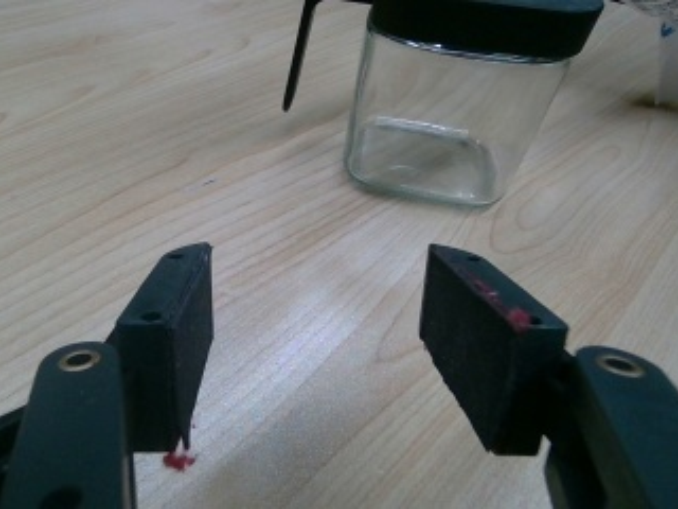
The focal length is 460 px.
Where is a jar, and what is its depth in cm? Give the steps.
Location: (439, 121)
Edges: (356, 76), (546, 105)
Apparent size = sqrt((546 - 356)^2 + (105 - 76)^2) = 192 px
Physical size: about 7.0 cm
Depth = focal length * physical size / apparent size = 460 * 7.0 / 192 = 16.8 cm
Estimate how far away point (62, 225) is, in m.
0.18
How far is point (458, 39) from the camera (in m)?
0.15
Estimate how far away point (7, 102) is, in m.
0.25
